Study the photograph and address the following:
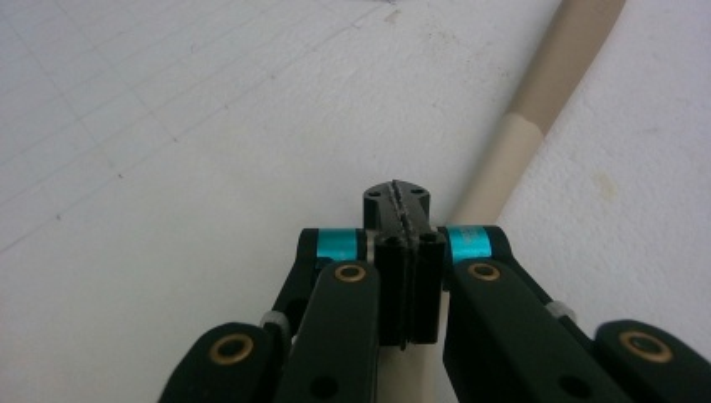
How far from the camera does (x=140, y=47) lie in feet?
0.552

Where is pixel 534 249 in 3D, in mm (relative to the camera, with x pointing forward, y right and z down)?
(111, 55, 15)

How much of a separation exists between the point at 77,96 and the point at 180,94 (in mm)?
47

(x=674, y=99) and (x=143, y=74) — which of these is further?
(x=143, y=74)

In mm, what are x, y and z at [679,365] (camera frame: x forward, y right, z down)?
(49, 44, 22)

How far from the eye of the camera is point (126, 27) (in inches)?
6.92

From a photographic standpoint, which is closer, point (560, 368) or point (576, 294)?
point (560, 368)

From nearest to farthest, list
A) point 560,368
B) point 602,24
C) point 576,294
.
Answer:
1. point 560,368
2. point 576,294
3. point 602,24

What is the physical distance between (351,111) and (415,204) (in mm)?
67

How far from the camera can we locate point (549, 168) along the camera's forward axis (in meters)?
0.125

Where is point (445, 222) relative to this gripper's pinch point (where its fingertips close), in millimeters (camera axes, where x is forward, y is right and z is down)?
(-10, 16, -1)

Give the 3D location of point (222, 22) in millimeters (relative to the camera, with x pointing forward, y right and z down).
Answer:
(175, -64, -86)

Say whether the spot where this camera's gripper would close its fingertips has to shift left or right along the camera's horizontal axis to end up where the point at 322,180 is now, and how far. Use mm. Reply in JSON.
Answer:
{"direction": "left", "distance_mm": 20}

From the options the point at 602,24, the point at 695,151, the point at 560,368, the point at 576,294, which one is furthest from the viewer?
the point at 602,24

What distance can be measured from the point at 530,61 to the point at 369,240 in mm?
120

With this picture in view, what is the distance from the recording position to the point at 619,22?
0.161 meters

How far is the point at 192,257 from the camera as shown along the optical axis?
4.65 inches

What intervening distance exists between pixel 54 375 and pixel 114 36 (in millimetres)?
149

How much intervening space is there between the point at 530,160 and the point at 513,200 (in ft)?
0.060

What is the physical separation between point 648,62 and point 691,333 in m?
0.108

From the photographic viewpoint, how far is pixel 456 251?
0.078 metres

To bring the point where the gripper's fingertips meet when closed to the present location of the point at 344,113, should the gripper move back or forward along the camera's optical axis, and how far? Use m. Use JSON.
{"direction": "forward", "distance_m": 0.030}

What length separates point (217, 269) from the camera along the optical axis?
0.379 feet

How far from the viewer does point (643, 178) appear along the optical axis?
0.398 ft

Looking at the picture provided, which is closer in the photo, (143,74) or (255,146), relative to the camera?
(255,146)

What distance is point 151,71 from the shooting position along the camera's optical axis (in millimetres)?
160

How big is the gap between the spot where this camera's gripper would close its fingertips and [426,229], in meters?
0.035
